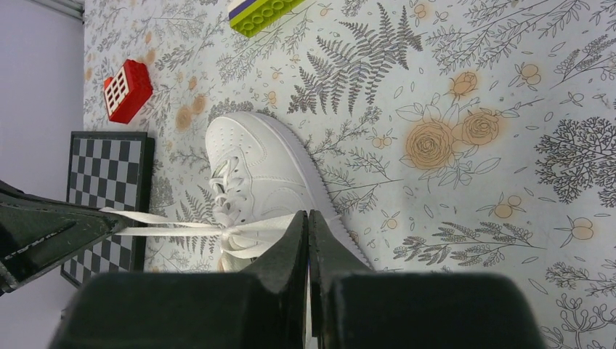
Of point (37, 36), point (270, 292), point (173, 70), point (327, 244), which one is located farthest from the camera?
point (37, 36)

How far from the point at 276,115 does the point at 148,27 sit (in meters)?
0.365

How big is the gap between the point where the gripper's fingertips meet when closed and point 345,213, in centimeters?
17.1

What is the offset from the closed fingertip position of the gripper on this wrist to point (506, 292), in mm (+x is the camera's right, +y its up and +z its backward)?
(21, 6, 117)

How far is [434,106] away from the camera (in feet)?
0.890

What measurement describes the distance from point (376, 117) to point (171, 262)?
380 millimetres

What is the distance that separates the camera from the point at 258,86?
39.3 centimetres

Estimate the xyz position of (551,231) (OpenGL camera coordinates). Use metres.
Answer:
(0.172, -0.038, -0.221)

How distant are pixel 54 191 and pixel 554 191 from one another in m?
0.914

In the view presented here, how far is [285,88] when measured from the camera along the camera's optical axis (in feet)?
1.204

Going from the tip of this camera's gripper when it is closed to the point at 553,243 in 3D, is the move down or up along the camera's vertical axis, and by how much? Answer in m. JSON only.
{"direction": "down", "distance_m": 0.028}

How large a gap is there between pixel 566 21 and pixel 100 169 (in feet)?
2.268

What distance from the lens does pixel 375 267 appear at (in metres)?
0.295

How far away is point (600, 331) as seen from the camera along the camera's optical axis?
0.673ft

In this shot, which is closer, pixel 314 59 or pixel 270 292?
pixel 270 292

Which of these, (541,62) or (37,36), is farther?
(37,36)

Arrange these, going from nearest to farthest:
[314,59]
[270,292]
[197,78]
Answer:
[270,292] < [314,59] < [197,78]

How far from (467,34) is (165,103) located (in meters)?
0.444

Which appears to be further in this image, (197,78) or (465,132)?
(197,78)

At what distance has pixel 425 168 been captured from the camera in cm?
27.3

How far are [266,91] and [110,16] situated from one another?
19.93 inches

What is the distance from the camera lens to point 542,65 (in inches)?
9.02

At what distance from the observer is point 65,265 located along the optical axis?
26.34 inches

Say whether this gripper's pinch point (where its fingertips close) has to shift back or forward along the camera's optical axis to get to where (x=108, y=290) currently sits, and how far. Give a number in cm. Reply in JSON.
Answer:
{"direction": "back", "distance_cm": 11.6}

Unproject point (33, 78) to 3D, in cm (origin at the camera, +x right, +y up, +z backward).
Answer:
(-63.3, 22.7, -70.8)

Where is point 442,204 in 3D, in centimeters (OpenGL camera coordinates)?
(11.1, -2.2, -26.4)

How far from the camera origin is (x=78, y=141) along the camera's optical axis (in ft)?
2.143
